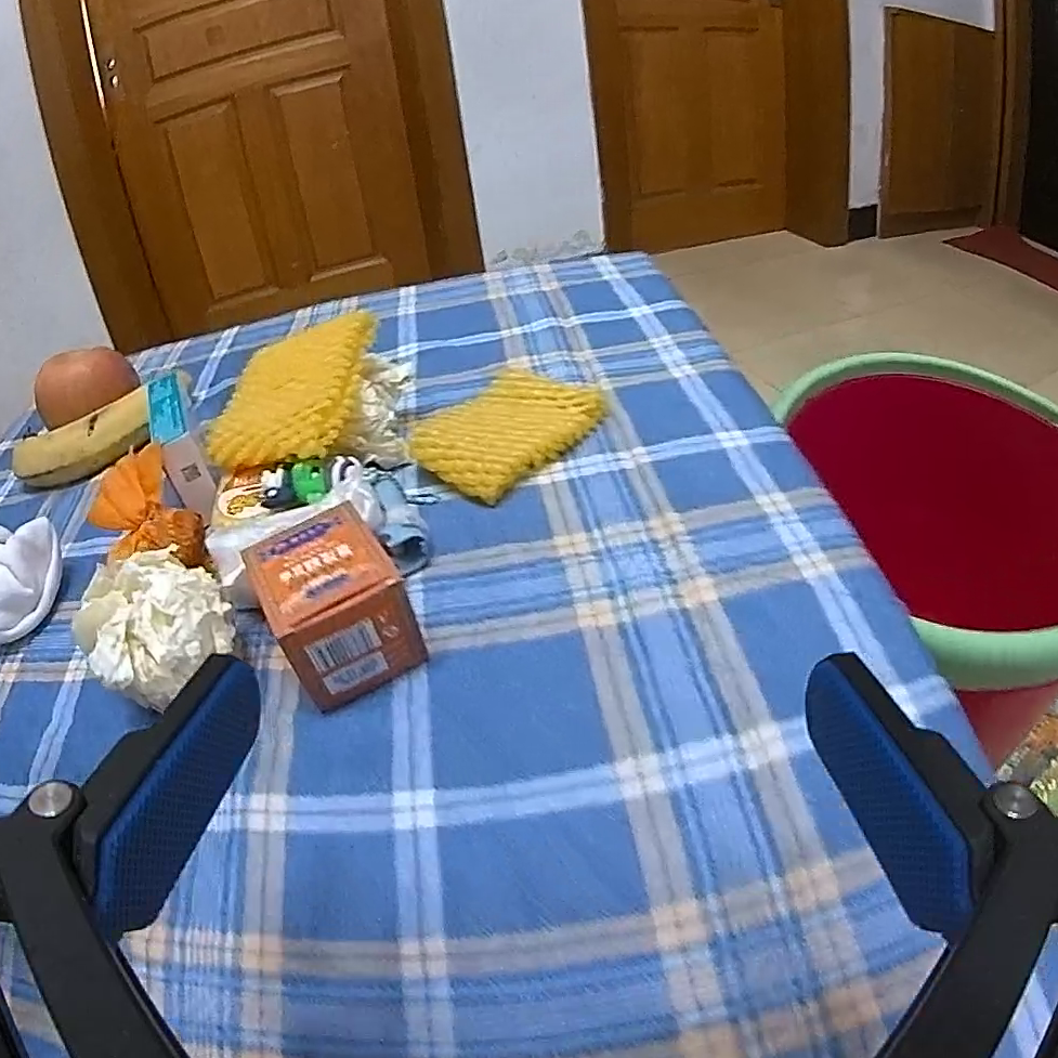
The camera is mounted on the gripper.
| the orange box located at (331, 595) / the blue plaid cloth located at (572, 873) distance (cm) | 11 |
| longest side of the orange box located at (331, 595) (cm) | 6 |
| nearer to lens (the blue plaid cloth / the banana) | blue plaid cloth |
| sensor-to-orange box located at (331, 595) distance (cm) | 19 |
